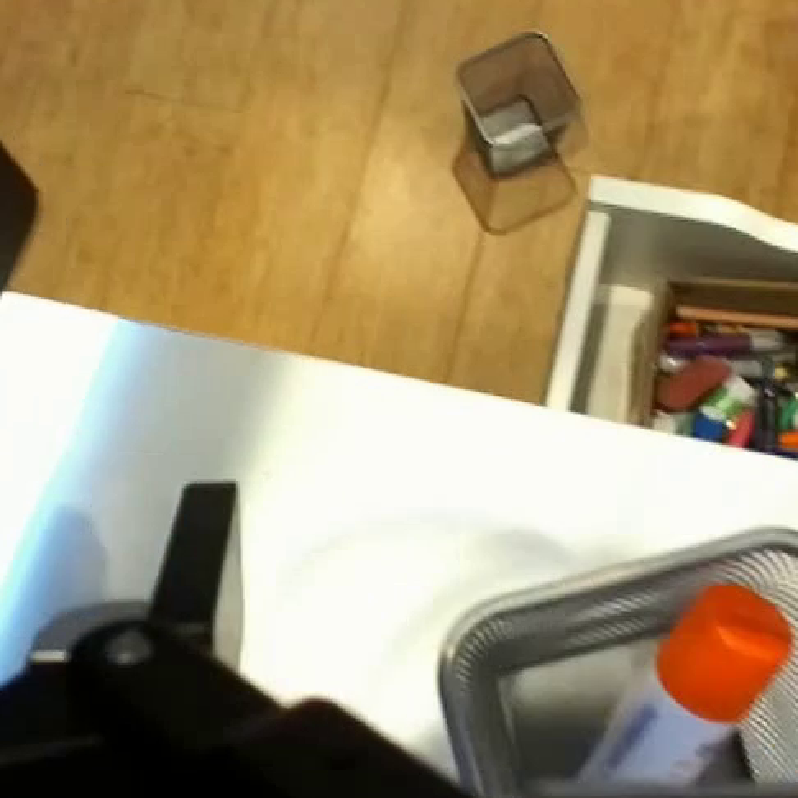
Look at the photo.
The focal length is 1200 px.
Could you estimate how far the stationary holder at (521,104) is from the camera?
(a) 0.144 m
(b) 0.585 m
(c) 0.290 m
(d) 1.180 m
(d)
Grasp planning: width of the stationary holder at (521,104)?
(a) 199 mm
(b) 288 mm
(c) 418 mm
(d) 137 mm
(d)
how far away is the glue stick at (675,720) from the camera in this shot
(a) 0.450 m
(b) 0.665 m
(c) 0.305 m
(c)
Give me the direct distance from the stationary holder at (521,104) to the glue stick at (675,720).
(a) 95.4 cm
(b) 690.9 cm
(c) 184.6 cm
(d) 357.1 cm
(a)
